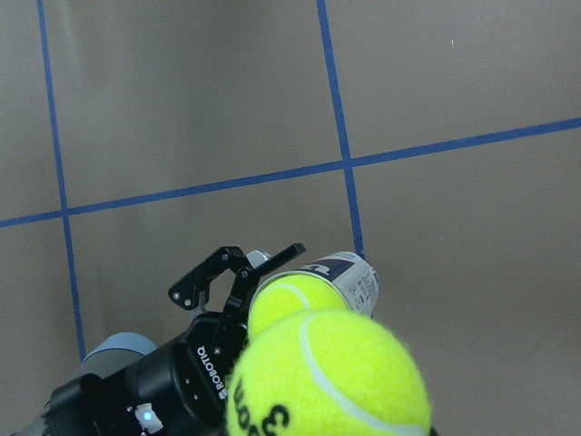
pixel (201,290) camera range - 311 millimetres
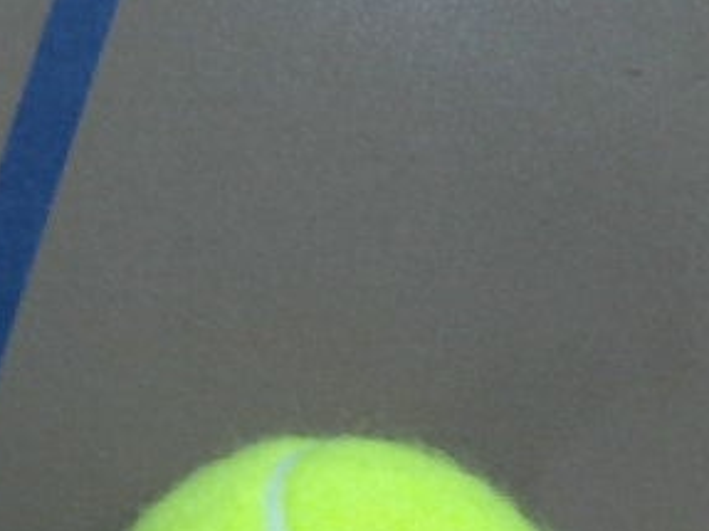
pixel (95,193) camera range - 187 millimetres
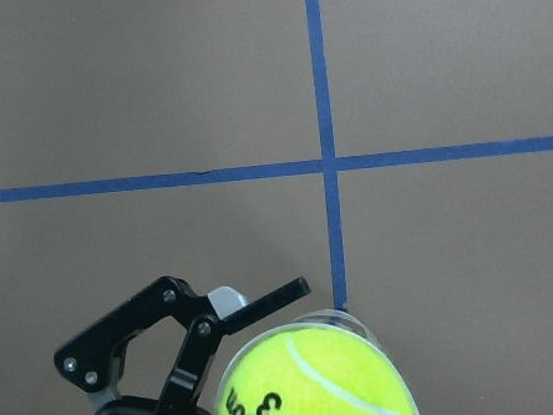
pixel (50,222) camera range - 438 millimetres
